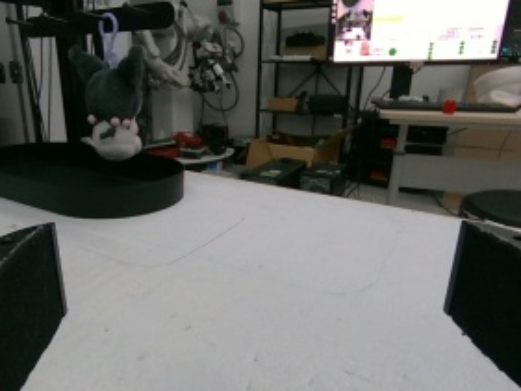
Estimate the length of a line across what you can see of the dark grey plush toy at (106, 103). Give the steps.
True span: about 10.4 cm
Endpoints: (106, 65), (106, 158)
Span in the image = 158 - 65 = 93 px
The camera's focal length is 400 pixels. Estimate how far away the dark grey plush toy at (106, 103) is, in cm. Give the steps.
Distance = focal length * true span / span in the image = 400 * 10.4 / 93 = 44.7 cm
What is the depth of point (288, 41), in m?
3.024
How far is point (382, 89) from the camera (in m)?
2.941
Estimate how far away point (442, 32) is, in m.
1.457
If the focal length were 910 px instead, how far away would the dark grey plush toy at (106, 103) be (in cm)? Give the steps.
Distance = focal length * true span / span in the image = 910 * 10.4 / 93 = 101.8 cm
